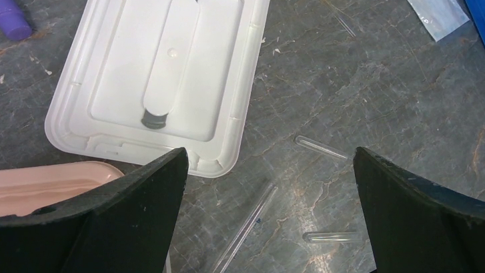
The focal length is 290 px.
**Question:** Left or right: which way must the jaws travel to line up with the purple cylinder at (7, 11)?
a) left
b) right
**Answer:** a

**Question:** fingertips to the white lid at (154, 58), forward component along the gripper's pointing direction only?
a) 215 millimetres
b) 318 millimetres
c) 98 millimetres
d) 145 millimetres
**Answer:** a

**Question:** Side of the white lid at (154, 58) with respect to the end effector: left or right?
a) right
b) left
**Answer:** b

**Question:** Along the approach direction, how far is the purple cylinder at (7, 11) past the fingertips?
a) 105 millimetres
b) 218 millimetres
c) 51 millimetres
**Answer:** b

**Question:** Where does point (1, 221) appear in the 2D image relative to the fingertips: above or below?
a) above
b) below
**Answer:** b

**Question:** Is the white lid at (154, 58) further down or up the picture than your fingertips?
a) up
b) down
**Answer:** a

